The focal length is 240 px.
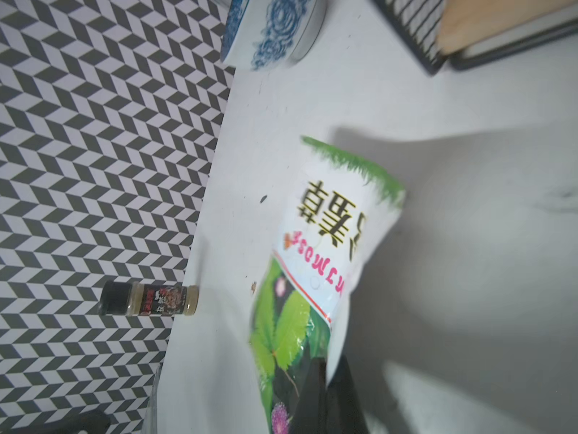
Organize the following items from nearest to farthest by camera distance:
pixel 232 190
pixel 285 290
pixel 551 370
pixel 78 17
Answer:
pixel 551 370 → pixel 285 290 → pixel 232 190 → pixel 78 17

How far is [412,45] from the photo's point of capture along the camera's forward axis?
0.083 meters

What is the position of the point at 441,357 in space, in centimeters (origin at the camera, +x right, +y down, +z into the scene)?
(4.7, 4.0, 7.0)

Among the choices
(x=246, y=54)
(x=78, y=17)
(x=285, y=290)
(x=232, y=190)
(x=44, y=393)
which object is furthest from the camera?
(x=44, y=393)

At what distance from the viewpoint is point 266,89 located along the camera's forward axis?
10.78 inches

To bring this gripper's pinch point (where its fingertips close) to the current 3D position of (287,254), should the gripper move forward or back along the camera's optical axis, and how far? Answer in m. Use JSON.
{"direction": "forward", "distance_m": 0.042}

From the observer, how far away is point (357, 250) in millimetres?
92

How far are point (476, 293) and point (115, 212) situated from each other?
0.580 metres

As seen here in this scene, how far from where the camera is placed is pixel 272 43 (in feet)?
0.615

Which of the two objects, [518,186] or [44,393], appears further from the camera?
[44,393]

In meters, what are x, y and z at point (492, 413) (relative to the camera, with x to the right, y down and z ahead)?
(0.053, 0.048, 0.058)

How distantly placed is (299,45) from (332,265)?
0.171m

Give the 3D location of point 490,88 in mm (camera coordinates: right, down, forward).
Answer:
(64, -38, 73)

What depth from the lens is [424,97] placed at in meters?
0.092

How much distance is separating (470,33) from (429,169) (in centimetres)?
4.4

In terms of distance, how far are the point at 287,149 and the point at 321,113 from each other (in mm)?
44

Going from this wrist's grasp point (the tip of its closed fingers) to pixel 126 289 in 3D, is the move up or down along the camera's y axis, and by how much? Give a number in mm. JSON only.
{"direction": "down", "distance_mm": 41}

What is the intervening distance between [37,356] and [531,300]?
2.419ft

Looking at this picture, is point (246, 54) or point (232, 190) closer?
point (246, 54)

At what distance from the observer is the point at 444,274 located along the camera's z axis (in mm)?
74

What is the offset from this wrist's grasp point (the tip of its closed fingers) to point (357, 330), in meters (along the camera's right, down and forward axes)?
(0.017, -0.010, 0.005)

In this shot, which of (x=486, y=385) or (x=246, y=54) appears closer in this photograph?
(x=486, y=385)

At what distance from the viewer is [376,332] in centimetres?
9.0

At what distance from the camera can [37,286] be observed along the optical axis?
0.468 metres

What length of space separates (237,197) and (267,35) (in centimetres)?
15.9

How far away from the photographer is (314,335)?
0.108 metres

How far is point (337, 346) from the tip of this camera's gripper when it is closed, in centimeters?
1.9
